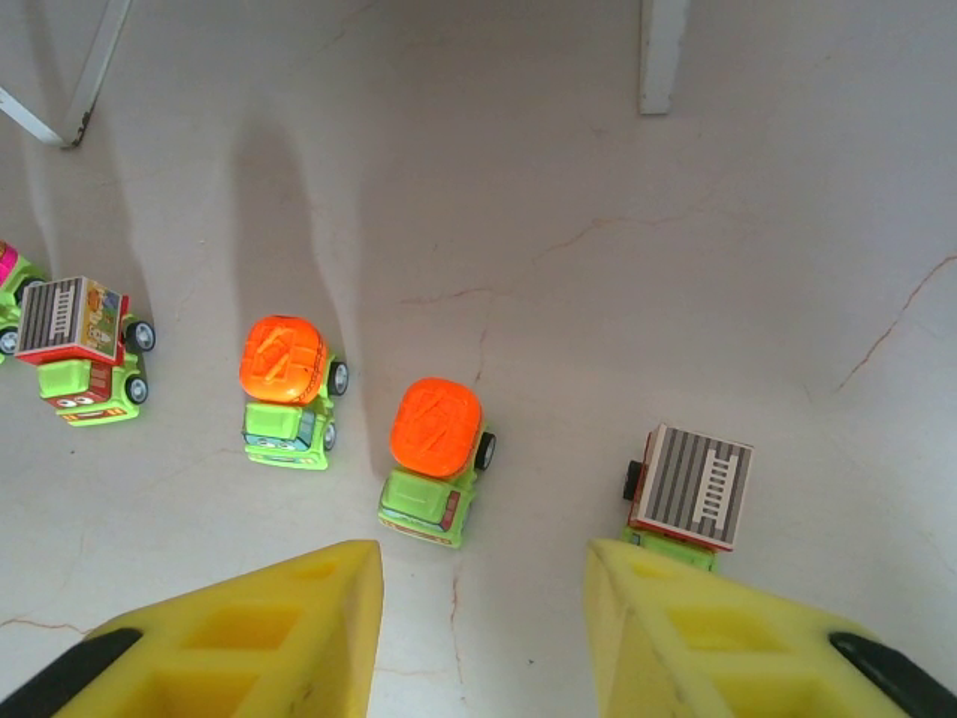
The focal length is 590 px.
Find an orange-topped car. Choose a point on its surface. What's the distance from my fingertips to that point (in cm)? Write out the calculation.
Where the fingertips would meet: at (484, 569), depth: about 9.4 cm
Orange-topped car: at (443, 445), depth: about 17.6 cm
Ahead = object depth - fingertip depth = 17.6 - 9.4 = 8.2 cm
Right of the fingertips: about -1.1 cm
Down from the fingertips: about -0.8 cm
Straight-line distance = sqrt(ahead^2 + right^2 + down^2) = sqrt(8.2^2 + (-1.1)^2 + (-0.8)^2) = 8.3 cm
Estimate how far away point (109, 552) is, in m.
0.22
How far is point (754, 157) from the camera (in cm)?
22.6
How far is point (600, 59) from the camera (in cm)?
25.3
